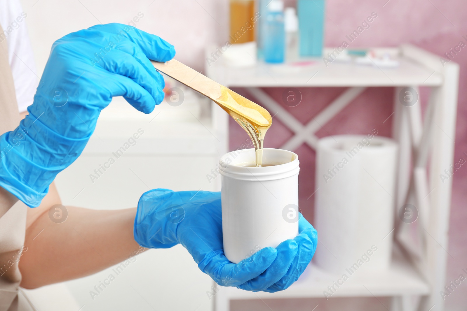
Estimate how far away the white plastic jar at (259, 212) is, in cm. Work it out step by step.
Edge pixels: (237, 150), (237, 263)
True size ≈ 15.2 cm
Size in the image = 263 - 150 = 113 px
Focal length ≈ 430 px
Depth = focal length * true size / size in the image = 430 * 15.2 / 113 = 57.8 cm
